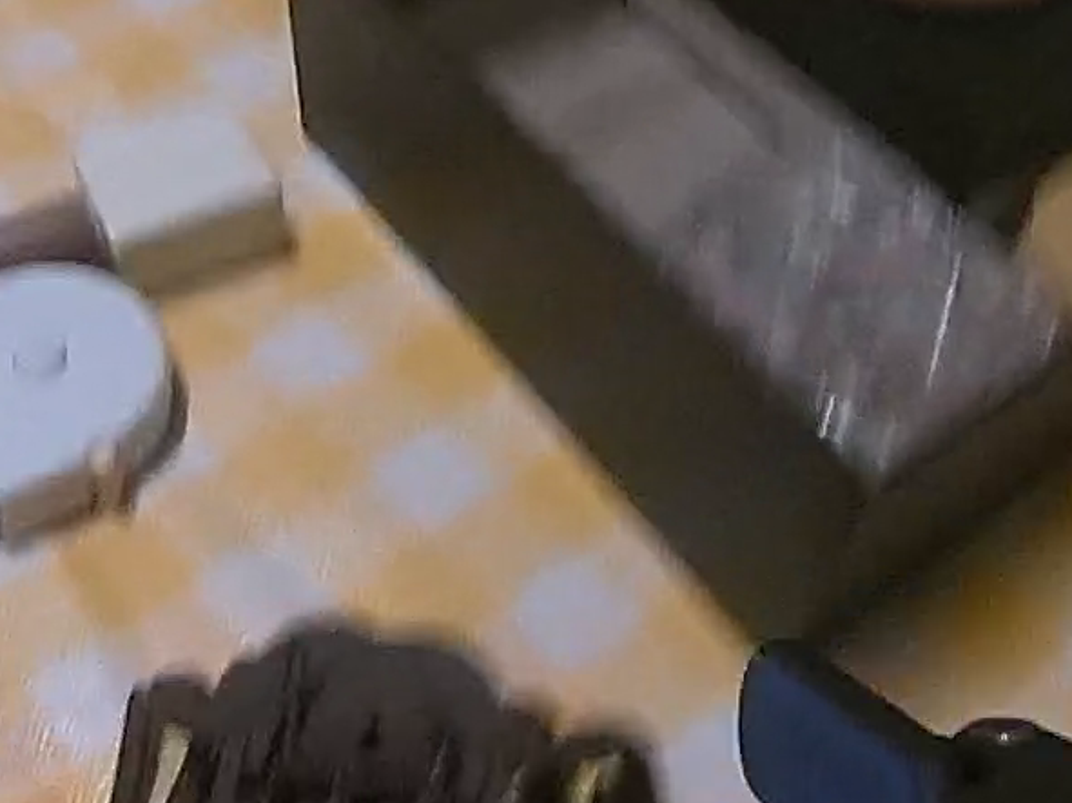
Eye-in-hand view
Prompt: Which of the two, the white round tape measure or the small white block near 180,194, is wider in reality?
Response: The white round tape measure

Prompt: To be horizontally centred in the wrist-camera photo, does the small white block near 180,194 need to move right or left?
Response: Right

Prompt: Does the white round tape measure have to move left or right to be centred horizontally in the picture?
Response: Right

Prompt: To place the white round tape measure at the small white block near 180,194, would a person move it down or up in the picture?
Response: Up

